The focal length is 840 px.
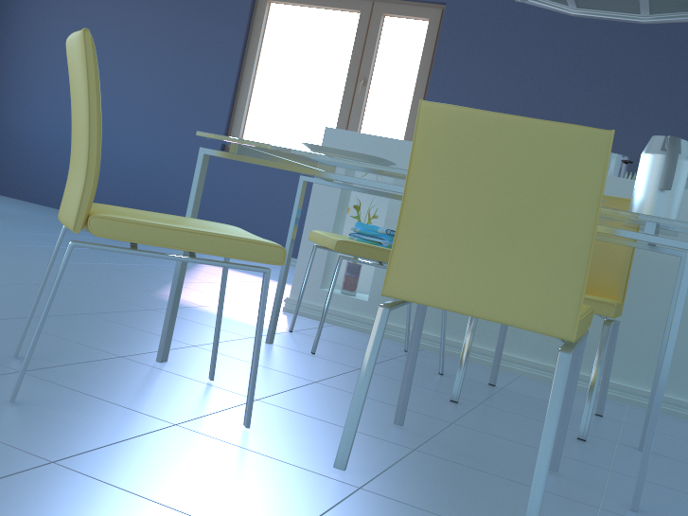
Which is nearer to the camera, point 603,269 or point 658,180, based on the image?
point 658,180

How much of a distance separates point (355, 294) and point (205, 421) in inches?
72.4

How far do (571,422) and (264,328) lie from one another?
1.11 meters

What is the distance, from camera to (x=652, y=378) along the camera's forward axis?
3048 millimetres

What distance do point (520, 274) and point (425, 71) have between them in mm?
4399

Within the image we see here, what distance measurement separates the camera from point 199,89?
6261mm

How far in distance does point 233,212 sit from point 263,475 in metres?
4.79

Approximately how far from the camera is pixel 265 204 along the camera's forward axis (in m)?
6.05

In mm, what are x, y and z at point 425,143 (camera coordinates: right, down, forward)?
(148, -209, 1525)

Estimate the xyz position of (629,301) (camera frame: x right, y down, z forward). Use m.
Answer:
(1.04, 0.16, 3.08)

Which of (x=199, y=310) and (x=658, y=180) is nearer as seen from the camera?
(x=658, y=180)

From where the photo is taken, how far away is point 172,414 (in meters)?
1.70

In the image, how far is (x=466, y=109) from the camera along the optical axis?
147 cm

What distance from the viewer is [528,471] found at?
1855 mm

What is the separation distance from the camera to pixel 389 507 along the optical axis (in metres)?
1.43

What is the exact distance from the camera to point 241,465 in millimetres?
1479

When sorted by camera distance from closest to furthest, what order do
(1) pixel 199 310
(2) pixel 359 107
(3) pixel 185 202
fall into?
(1) pixel 199 310 → (2) pixel 359 107 → (3) pixel 185 202

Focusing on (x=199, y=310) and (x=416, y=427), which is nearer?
(x=416, y=427)

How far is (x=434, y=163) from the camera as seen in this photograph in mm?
1522

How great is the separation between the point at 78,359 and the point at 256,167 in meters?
4.20

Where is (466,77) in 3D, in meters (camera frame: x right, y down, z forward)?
(0.81, -1.20, 5.54)

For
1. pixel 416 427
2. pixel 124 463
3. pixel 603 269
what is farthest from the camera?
pixel 603 269

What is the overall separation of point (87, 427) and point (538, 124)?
0.95 meters
